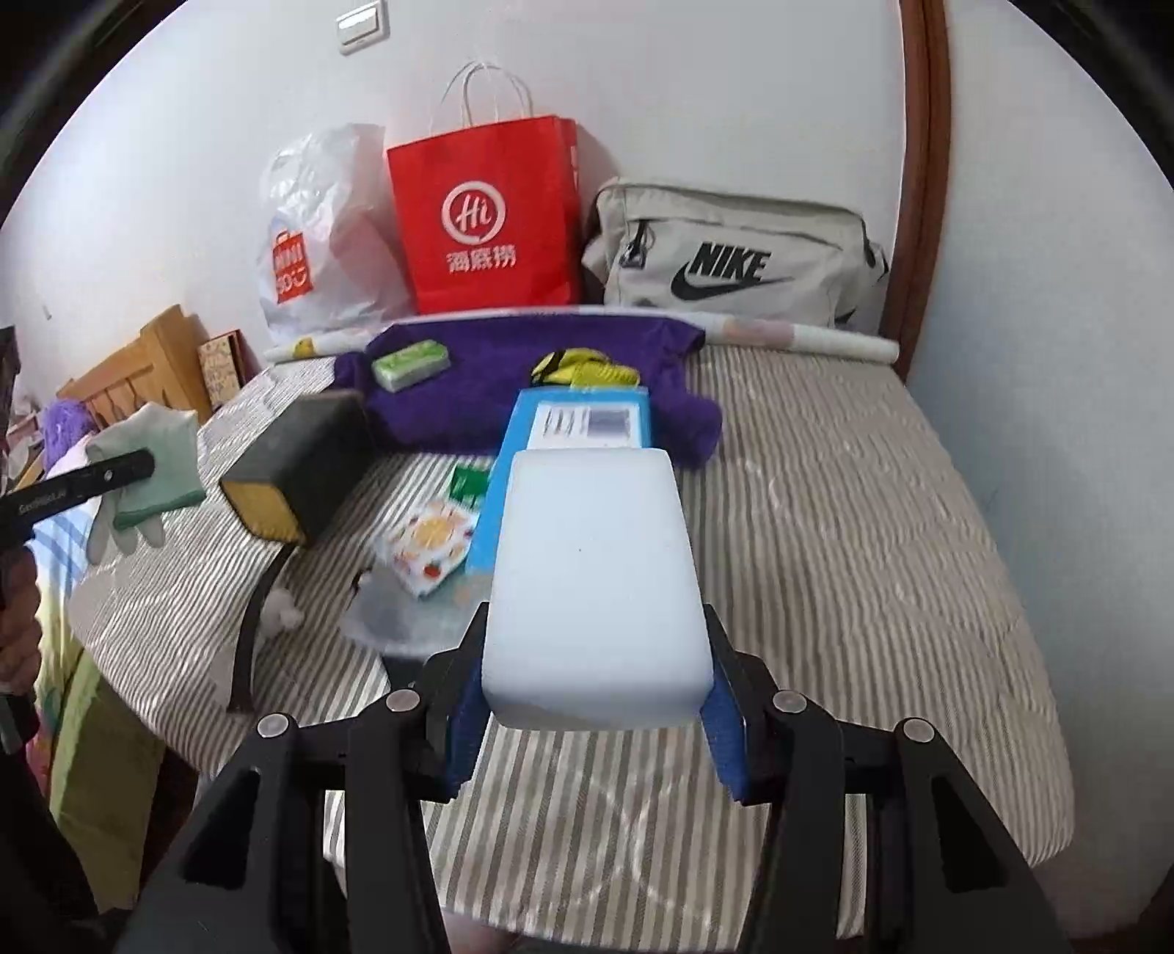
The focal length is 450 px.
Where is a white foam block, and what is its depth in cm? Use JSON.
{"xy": [596, 637], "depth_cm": 9.4}
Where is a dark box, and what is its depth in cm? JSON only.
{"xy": [295, 475], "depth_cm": 25.6}
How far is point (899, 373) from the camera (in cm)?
59.4
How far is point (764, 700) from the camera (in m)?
0.078
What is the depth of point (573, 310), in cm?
48.3
